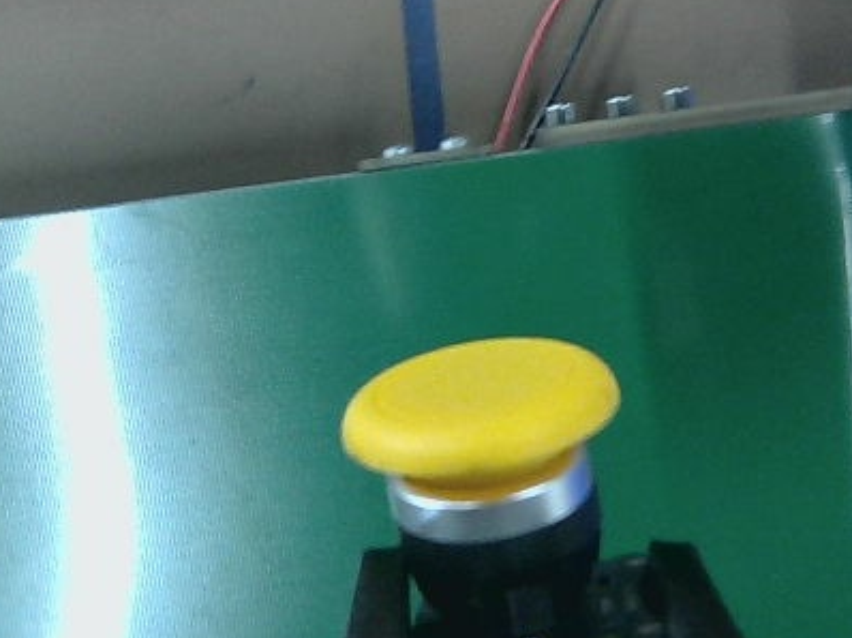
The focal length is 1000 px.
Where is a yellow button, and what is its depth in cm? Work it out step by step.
Position in the image: (472, 418)
Edges: (345, 417), (611, 417)
Size in pixels = 611 − 345 = 266 px
Real size ≈ 4.3 cm
Depth = focal length × real size ÷ size in pixels = 1000 × 4.3 ÷ 266 = 16.2 cm
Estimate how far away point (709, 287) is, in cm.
24.8
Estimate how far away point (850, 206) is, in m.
0.25
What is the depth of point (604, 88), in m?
0.32
